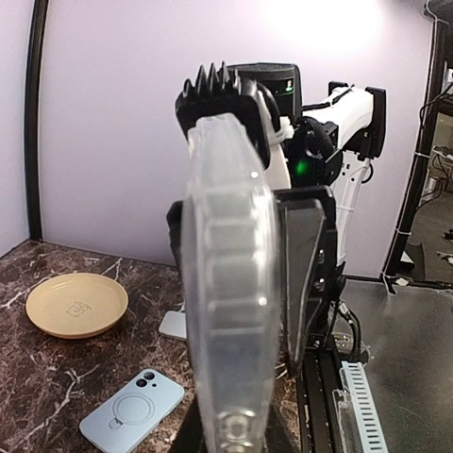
gripper has to go left to reach the light blue phone case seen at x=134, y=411?
A. No
B. Yes
B
How far does the arm still need to advance before the fingertips are even with the light blue phone case?
A. 178 mm
B. 301 mm
C. 511 mm
A
vertical gripper-frame offset to the light blue phone case?
A. down by 285 mm
B. up by 285 mm
A
